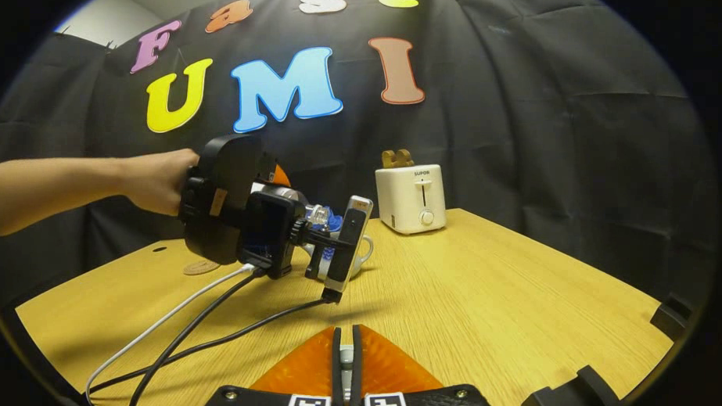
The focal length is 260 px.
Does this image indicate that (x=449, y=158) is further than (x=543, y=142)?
Yes

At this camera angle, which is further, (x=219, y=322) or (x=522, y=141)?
(x=522, y=141)

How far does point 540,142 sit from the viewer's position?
59.6 centimetres

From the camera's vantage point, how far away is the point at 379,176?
2.155 ft

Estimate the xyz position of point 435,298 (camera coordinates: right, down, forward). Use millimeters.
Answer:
(89, 125, 264)

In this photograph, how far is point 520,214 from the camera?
0.67 meters

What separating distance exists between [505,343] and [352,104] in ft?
2.50

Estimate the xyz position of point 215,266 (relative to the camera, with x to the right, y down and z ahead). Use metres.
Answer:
(-0.306, 0.148, 0.444)

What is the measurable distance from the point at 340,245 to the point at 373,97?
666 millimetres

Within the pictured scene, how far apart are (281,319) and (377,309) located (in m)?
0.11

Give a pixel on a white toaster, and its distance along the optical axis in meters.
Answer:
[411, 198], 0.526 meters

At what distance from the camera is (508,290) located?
246 mm

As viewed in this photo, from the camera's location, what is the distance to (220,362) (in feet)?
0.54

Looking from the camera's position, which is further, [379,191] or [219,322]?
[379,191]

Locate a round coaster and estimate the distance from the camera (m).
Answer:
(202,266), 0.455 m

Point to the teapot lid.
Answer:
[347,359]

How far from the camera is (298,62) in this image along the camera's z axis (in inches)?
27.11

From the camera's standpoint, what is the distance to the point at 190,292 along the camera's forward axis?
326mm

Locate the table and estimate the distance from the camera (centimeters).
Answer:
[468, 300], 24.7 centimeters

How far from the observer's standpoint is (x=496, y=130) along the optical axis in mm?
685

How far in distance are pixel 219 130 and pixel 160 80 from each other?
1.463 feet
